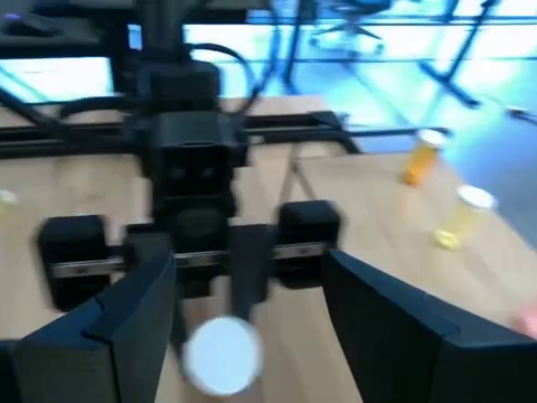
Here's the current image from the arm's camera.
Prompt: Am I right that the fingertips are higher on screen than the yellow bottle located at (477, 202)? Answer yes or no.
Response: no

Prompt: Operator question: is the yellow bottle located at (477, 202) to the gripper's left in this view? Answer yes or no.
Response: no

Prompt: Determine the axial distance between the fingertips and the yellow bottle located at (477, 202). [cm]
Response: 20 centimetres

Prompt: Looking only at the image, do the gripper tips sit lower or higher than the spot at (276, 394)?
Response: higher

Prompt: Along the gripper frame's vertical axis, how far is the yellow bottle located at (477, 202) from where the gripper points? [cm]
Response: down by 5 centimetres

